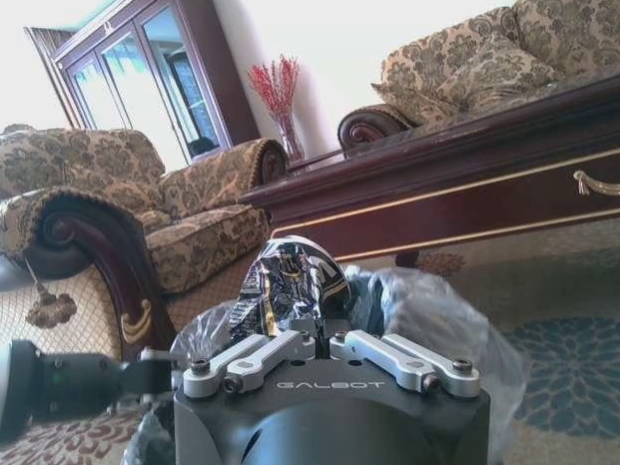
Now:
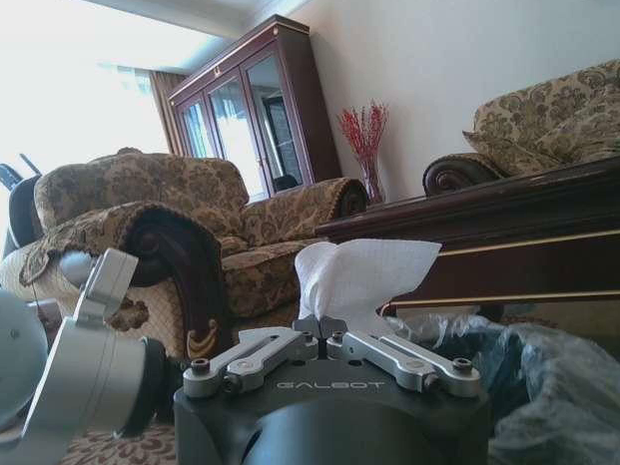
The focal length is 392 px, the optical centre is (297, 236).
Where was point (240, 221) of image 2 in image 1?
[158, 193]
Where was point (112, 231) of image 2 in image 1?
[16, 224]
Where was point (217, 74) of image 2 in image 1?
[108, 30]
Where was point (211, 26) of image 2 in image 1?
out of view
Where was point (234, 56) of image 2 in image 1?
[125, 9]
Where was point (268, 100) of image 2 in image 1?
[170, 57]
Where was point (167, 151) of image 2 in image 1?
[63, 121]
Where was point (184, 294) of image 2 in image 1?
[110, 280]
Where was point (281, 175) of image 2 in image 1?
[195, 138]
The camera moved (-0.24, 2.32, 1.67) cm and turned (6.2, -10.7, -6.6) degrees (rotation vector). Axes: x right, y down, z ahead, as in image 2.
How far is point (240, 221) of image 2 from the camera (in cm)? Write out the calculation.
Same point in image 1: (158, 193)
Lens distortion: small
Corrected for the turn = (158, 193) rotated by (-6.2, 10.7, 6.6) degrees = (240, 226)
Disparity in y = 226 − 221 = 5 px, too small to triangulate
Estimated depth ≈ 191.8 cm
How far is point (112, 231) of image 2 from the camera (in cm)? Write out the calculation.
Same point in image 1: (16, 224)
Lens distortion: small
Corrected for the turn = (16, 224) rotated by (-6.2, 10.7, 6.6) degrees = (115, 241)
Disparity in y = 241 − 231 = 10 px
Pixels from centre = 241 − 236 = 5 px
Depth = (focal length × move down − pixels from centre × move ahead) ÷ disparity = (392 × 2.32 − 5 × 1.67) ÷ 10 = (909.44 − 8.35) ÷ 10 = 901.09 ÷ 10 = 90.1 cm
